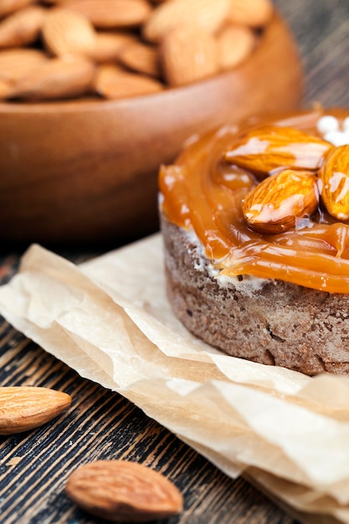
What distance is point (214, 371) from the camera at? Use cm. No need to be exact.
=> 25 cm
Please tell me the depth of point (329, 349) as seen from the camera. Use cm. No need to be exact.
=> 24 cm
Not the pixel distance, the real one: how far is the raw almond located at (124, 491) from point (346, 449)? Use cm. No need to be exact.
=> 4 cm
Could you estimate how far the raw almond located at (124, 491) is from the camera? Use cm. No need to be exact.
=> 22 cm
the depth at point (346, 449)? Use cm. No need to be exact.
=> 21 cm
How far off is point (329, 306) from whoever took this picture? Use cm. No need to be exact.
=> 24 cm
